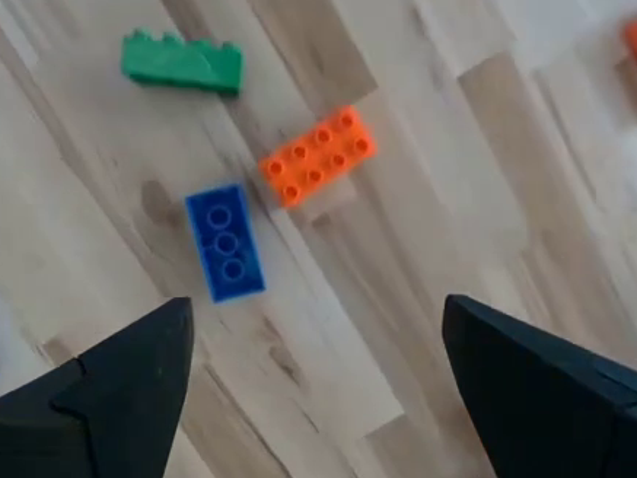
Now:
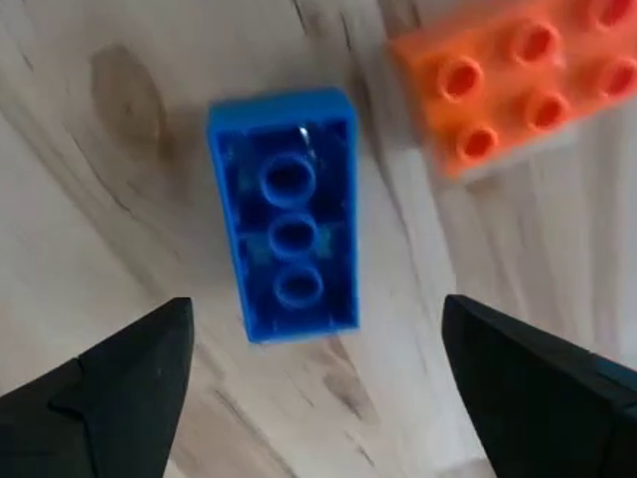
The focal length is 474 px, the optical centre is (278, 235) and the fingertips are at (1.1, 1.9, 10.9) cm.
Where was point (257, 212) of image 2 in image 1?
[208, 234]
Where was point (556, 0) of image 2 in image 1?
[304, 137]
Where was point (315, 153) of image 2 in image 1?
[229, 204]
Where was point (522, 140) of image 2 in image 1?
[311, 189]
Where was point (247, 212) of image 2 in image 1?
[204, 234]
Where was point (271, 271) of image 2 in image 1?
[219, 263]
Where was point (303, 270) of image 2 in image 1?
[234, 261]
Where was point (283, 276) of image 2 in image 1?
[225, 265]
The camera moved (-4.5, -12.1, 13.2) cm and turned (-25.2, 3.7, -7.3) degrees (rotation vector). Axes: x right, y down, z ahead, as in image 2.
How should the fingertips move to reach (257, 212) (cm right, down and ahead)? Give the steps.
In image 1: (208, 234)
Lens distortion: small
With the camera's turn undone = (208, 234) rotated by (25.2, -3.7, 7.3) degrees = (182, -3)
Disparity in y = -3 - 212 = -215 px
Pixels from centre = -3 - 235 = -238 px
Depth = (focal length * move down - pixels from centre * move ahead) / disparity = (474 * (-12.1) - (-238) * 13.2) / (-215) = (-5735.4 - (-3141.6)) / (-215) = -2593.8 / (-215) = 12.1 cm
Right of the camera = (x - centre x) * depth / focal length = (257 - 278) * 12.1 / 474 = -0.5 cm
Down from the camera = (y - centre y) * depth / focal length = (212 - 235) * 12.1 / 474 = -0.6 cm
Offset = (right, down, depth) - fingertips = (-0.5, -0.6, 12.1) - (1.1, 1.9, 10.9) = (-1.6, -2.5, 1.2) cm
Between the fingers? no
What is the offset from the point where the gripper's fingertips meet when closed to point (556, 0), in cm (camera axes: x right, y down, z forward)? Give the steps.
In image 1: (304, 137)
Lens distortion: small
With the camera's turn undone = (304, 137) rotated by (25.2, -3.7, 7.3) degrees = (306, -116)
Disparity in x = 306 - 556 = -250 px
Pixels from centre = 306 - 278 = 28 px
Depth = (focal length * move right - pixels from centre * move ahead) / disparity = (474 * (-4.5) - 28 * 13.2) / (-250) = (-2133 - 369.6) / (-250) = -2502.6 / (-250) = 10.0 cm
Right of the camera = (x - centre x) * depth / focal length = (556 - 278) * 10.0 / 474 = 5.9 cm
Down from the camera = (y - centre y) * depth / focal length = (0 - 235) * 10.0 / 474 = -5.0 cm
Offset = (right, down, depth) - fingertips = (5.9, -5.0, 10.0) - (1.1, 1.9, 10.9) = (4.8, -6.9, -0.9) cm
Between the fingers? no
